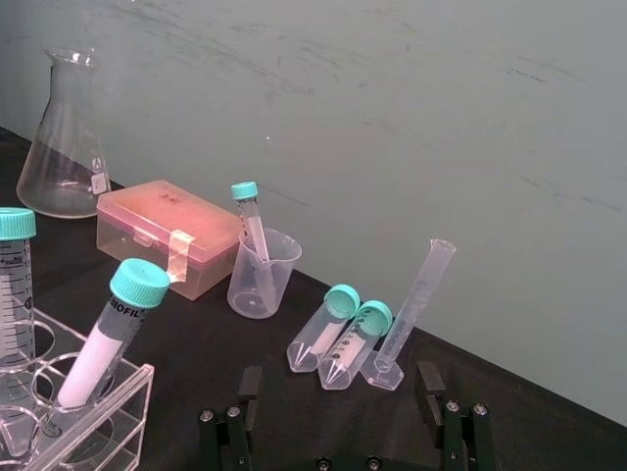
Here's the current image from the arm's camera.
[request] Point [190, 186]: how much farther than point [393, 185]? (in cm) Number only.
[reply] 14.2
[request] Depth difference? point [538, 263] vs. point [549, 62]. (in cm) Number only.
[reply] 8.8
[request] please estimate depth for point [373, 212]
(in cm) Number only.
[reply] 66.9
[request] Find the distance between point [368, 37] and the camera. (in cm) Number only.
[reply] 58.2
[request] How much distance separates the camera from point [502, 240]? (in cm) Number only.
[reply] 61.3
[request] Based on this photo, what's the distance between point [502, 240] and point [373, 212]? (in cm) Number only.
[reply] 21.1
